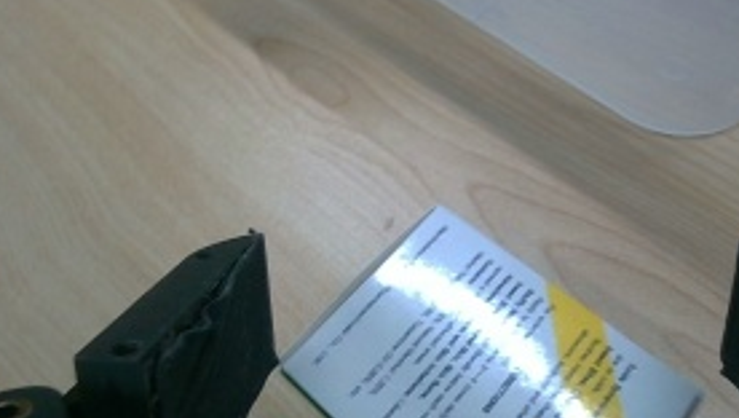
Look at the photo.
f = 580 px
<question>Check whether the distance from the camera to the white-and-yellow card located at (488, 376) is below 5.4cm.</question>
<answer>Nope</answer>
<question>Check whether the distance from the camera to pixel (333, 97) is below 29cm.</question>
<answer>Yep</answer>
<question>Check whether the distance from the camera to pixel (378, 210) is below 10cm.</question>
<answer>Nope</answer>
